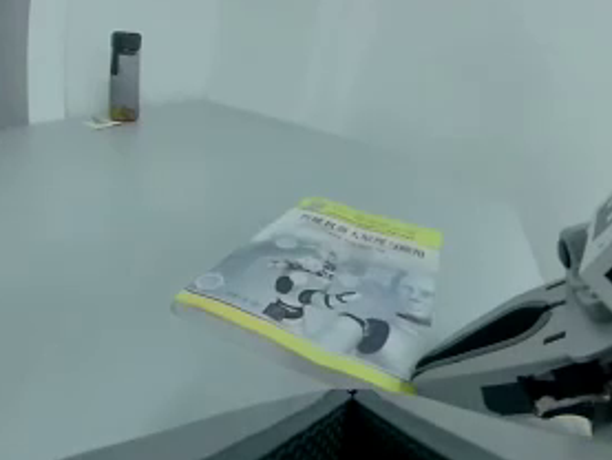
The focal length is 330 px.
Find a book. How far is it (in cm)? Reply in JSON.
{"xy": [314, 284], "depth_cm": 29.2}
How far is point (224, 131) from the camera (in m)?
0.719
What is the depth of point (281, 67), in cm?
94.2
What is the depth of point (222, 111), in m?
0.918
